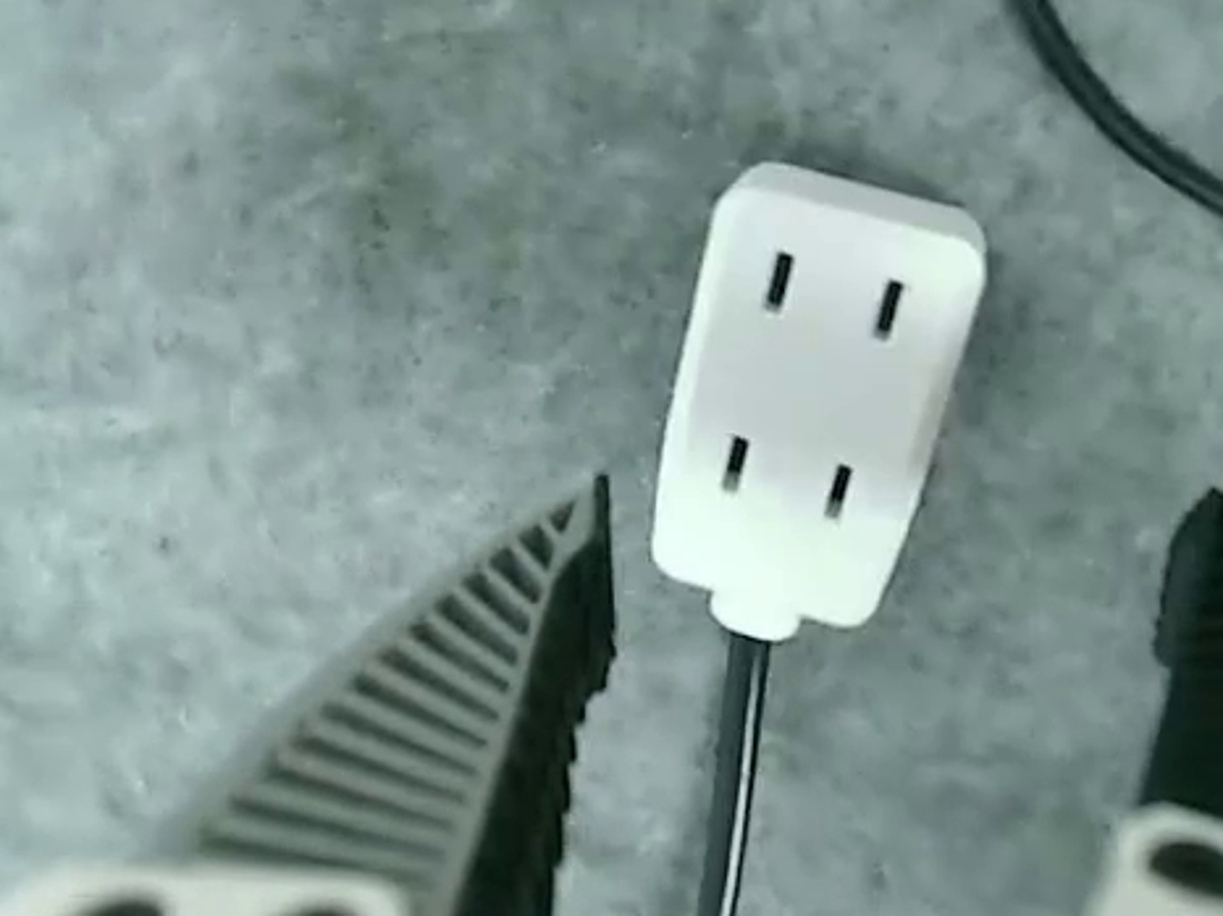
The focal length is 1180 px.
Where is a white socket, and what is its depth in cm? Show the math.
Pixel: (820, 392)
Opposite edges: (749, 636), (865, 183)
Apparent size = sqrt((865 - 749)**2 + (636 - 183)**2) = 468 px
True size ~ 5.6 cm
Distance = focal length * true size / apparent size = 1180 * 5.6 / 468 = 14.1 cm
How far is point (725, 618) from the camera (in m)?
0.144
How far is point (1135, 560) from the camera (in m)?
0.149
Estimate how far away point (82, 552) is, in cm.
18.0
